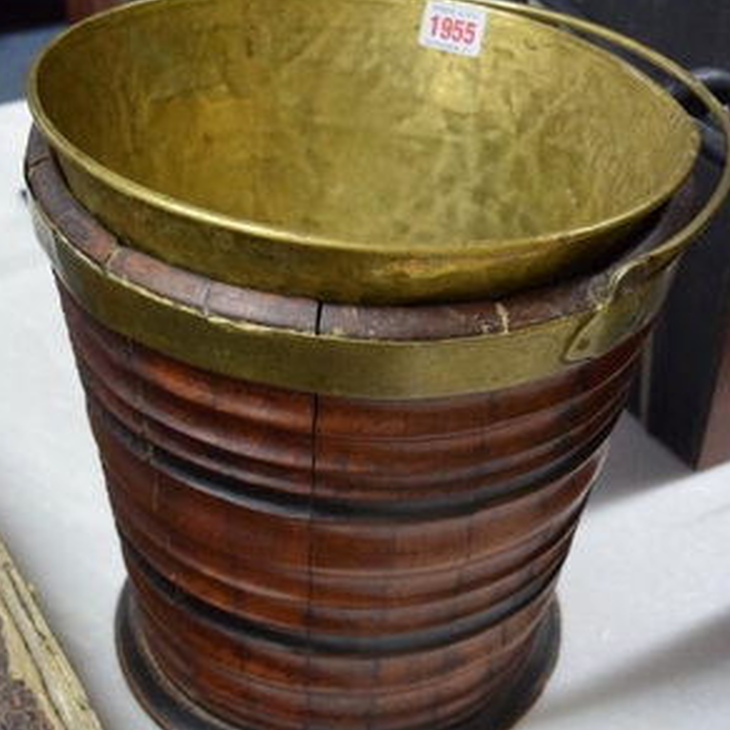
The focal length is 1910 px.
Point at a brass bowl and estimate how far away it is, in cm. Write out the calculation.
Location: (353, 141)
Edge pixels: (33, 111), (683, 176)
Size in the image = √((683 − 33)² + (176 − 111)²) = 653 px
Real size ≈ 34.8 cm
Depth = focal length × real size ÷ size in the image = 1910 × 34.8 ÷ 653 = 101.8 cm
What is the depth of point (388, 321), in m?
0.802
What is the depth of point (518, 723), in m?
1.082
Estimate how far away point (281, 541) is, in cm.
89.5
